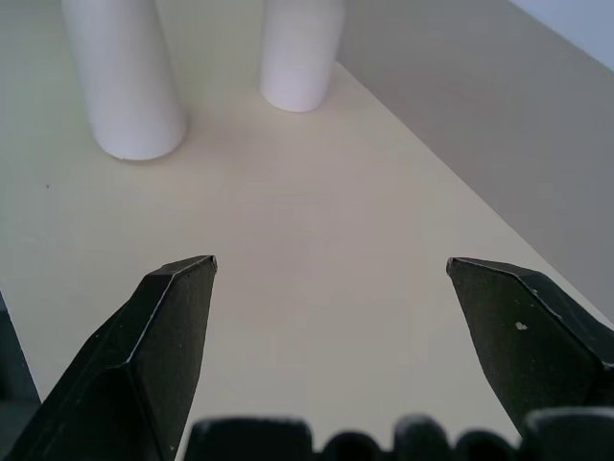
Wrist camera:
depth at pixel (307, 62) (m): 0.352
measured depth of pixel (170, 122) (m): 0.322
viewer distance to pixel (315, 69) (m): 0.363
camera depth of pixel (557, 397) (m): 0.064
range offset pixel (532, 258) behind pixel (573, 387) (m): 0.314
